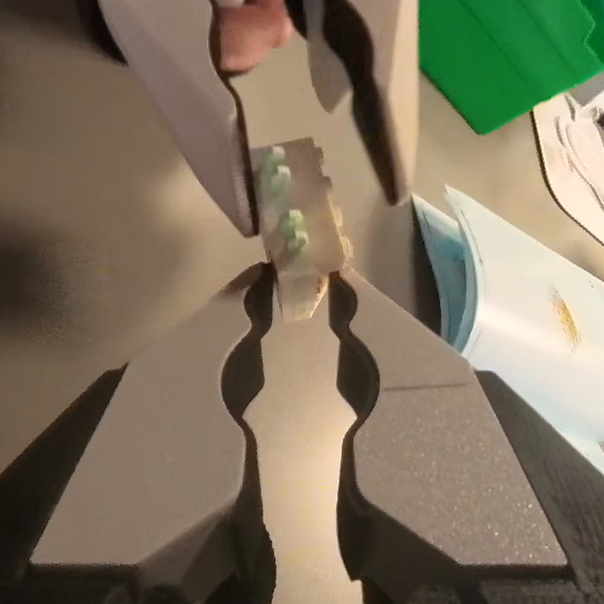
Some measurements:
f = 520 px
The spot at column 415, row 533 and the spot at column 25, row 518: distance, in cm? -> About 5.2 cm.
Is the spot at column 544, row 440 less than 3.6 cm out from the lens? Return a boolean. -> false
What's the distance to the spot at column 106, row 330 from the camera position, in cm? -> About 16.8 cm.
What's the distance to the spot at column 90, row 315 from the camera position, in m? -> 0.166 m, roughly.
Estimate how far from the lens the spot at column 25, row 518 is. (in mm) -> About 69 mm.
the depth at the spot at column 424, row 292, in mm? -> Roughly 288 mm from the viewpoint.
